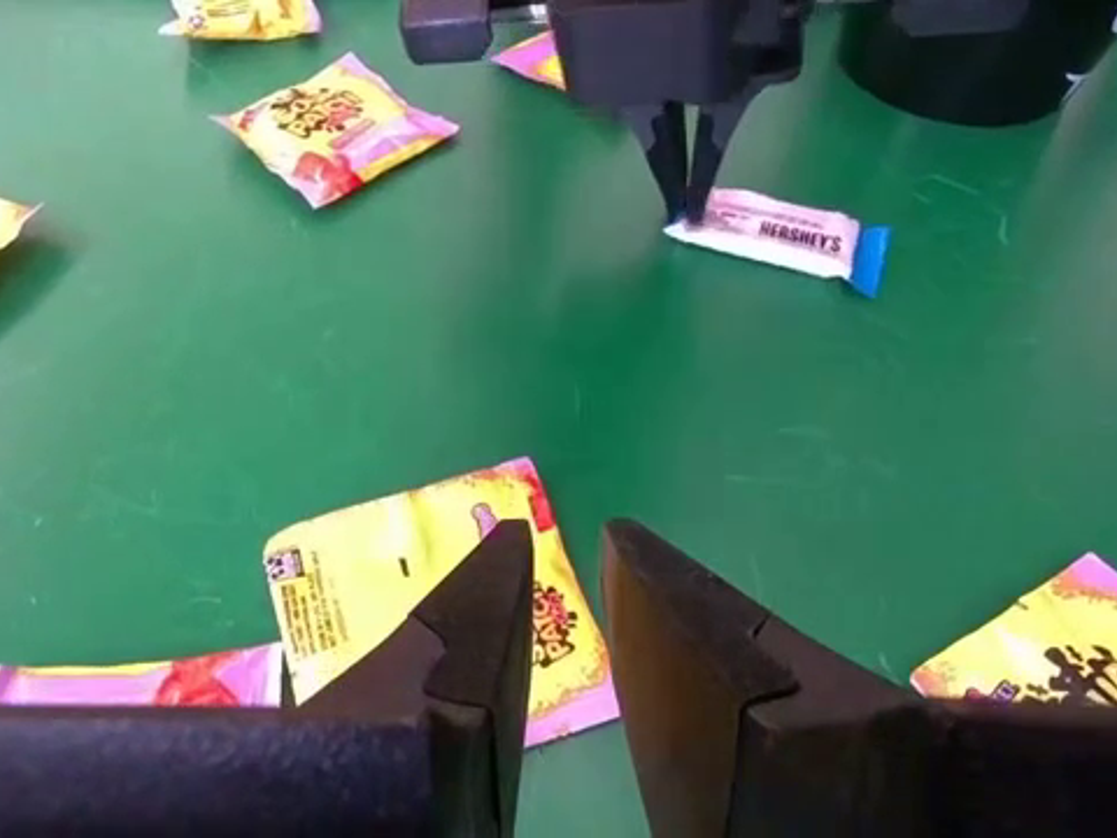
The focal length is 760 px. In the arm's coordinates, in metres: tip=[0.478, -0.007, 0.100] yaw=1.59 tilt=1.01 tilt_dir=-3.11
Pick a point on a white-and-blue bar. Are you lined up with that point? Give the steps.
White-and-blue bar: at (778, 238)
Where the gripper would land if lowered vertically: (557, 752)
Error right in the picture ≈ 0.095 m
Error up in the picture ≈ 0.190 m
Picture right, in the arm's axes = (cos(yaw), sin(yaw)) = (cos(1.59), sin(1.59)) = (-0.019, 1.000)
Picture up, in the arm's axes = (-sin(yaw), cos(yaw)) = (-1.000, -0.019)
Move = error right * picture right + error up * picture up = 0.095 * (-0.019, 1.000) + 0.190 * (-1.000, -0.019) = (-0.192, 0.091) m
New position = tip + move = (0.478, -0.007) + (-0.192, 0.091) = (0.286, 0.084) m
Length of the move = sqrt((-0.192)^2 + 0.091^2) = 0.212 m
Lined up (within 0.02 m)? 0.212 >= 0.02, so no
